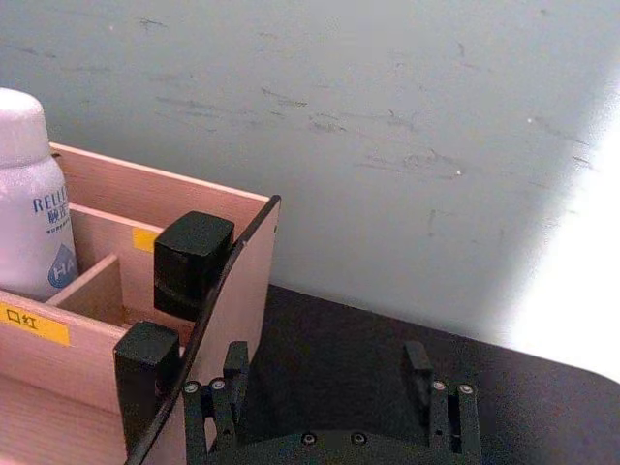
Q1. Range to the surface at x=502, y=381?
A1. 33.2cm.

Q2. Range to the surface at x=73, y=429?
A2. 19.2cm.

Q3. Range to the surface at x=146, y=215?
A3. 27.9cm.

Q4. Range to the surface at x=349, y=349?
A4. 33.4cm.

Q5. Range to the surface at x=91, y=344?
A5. 18.0cm.

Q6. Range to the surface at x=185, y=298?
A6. 18.3cm.

